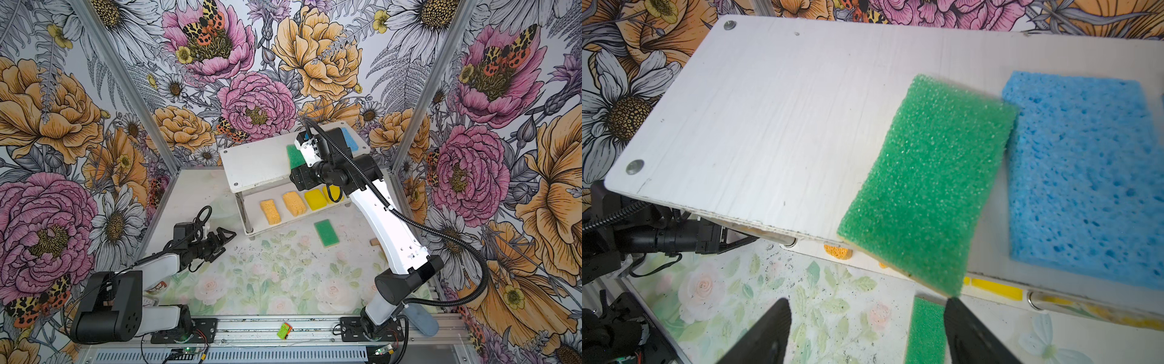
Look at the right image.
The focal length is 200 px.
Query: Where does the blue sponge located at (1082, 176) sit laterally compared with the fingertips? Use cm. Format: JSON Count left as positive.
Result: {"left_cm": -12.0}
